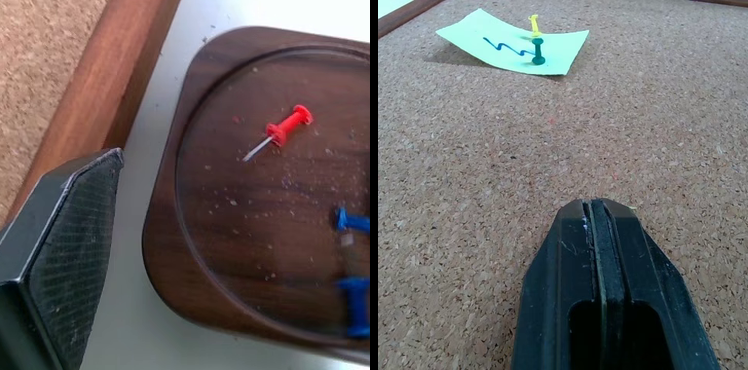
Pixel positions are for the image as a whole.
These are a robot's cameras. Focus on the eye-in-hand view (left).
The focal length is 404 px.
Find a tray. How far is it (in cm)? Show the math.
Location: (205, 78)
Endpoints: (303, 346), (354, 41)
Size in pixels = √((354 − 303)² + (346 − 41)²) = 309 px
Real size ≈ 9.1 cm
Distance = focal length × real size / size in pixels = 404 × 9.1 / 309 = 11.9 cm
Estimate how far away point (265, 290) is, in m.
0.102
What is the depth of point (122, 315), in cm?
10.4
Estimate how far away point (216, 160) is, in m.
0.114
